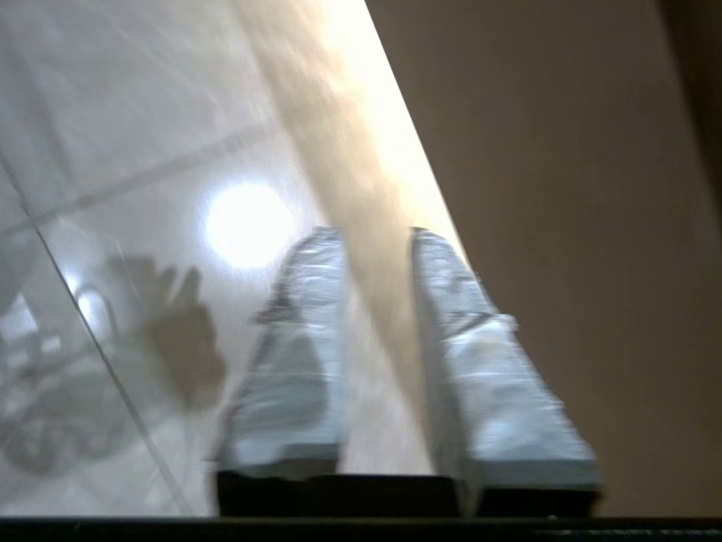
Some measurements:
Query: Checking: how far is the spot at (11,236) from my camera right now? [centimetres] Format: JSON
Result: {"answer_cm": 51.7}
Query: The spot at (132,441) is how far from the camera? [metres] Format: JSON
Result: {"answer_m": 0.585}
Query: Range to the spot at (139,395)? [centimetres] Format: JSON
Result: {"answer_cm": 57.9}
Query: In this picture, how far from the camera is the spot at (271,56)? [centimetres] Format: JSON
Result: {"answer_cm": 58.6}
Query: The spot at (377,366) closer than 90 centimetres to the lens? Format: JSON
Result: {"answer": true}
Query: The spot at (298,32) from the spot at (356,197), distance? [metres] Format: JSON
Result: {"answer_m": 0.213}
